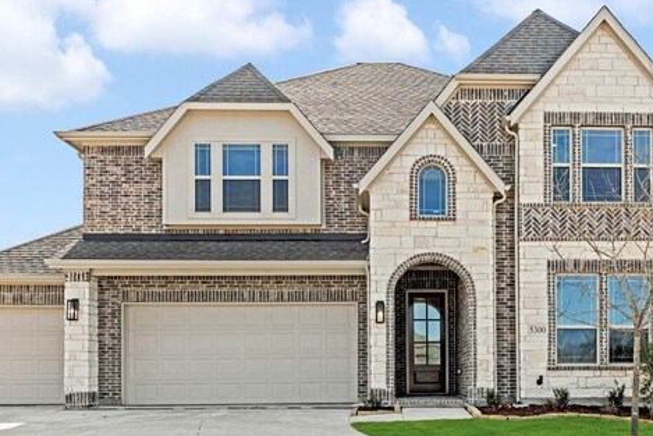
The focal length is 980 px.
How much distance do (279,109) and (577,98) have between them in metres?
6.35

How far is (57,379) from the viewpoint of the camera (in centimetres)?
2210

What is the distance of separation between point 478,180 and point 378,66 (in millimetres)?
8742

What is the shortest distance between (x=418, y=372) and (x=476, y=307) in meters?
2.91

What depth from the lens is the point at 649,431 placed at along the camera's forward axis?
16.5 metres

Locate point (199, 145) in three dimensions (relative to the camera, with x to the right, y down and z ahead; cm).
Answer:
(-282, -161, 2173)

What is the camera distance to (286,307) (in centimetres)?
2138

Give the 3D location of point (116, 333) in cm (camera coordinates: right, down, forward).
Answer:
(-455, 250, 2112)

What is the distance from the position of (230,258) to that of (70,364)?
4.00m

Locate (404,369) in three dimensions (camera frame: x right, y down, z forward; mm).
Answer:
(1740, 3389, 21926)

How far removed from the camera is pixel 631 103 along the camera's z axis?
20372 mm

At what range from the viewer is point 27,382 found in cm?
2217

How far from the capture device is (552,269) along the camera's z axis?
66.1 feet

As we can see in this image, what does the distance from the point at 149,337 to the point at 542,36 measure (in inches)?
431

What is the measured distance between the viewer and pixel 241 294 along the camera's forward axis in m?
21.2

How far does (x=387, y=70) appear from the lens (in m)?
27.3

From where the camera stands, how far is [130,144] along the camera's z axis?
72.1 feet

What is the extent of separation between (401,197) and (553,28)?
584cm
